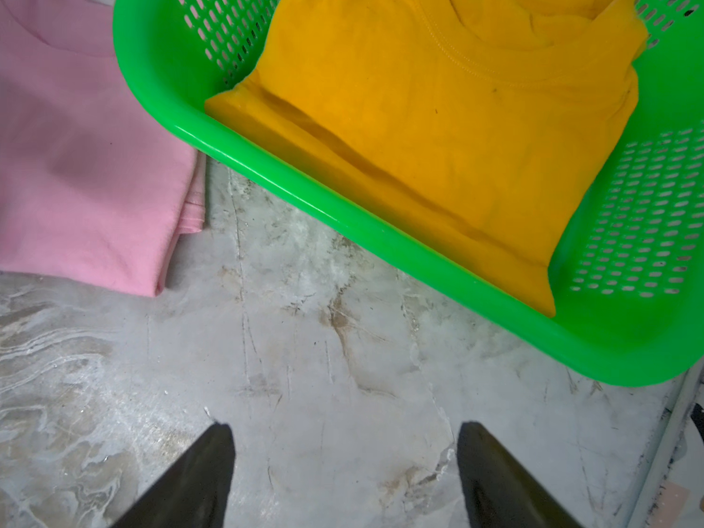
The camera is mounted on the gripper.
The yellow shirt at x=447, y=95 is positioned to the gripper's right.
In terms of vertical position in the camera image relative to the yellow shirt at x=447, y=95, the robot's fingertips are further down.
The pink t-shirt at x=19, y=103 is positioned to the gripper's left.
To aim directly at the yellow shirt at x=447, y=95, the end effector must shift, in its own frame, up.
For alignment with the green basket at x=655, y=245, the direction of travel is right.
